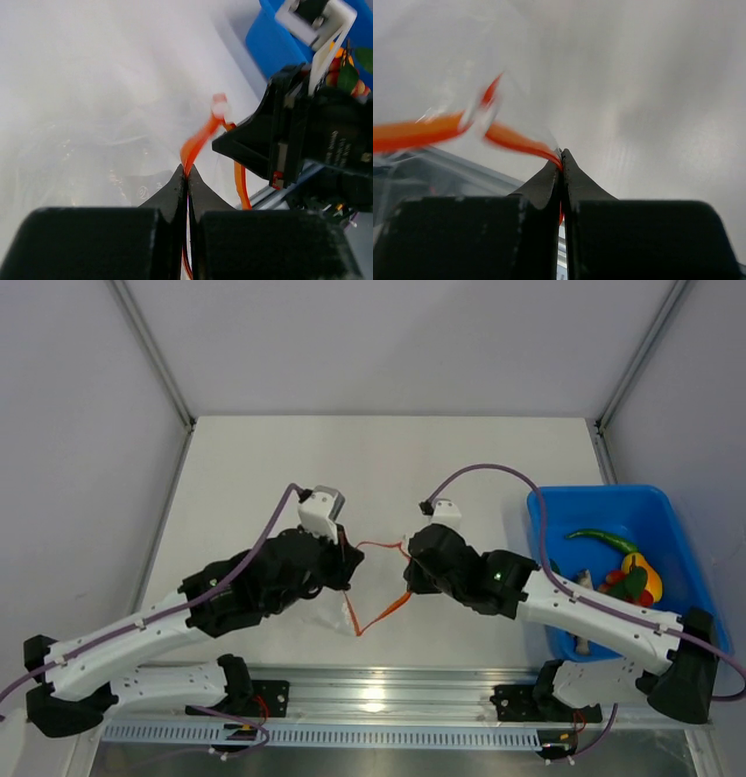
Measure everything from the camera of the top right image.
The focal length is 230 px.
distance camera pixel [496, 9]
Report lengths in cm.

36.3 centimeters

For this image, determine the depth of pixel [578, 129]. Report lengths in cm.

33.4 centimeters

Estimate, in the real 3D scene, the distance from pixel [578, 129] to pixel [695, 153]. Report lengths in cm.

15.6 centimeters

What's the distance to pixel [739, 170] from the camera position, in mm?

266 millimeters

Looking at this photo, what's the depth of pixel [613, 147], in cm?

31.7 centimeters

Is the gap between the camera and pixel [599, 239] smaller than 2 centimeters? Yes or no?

no

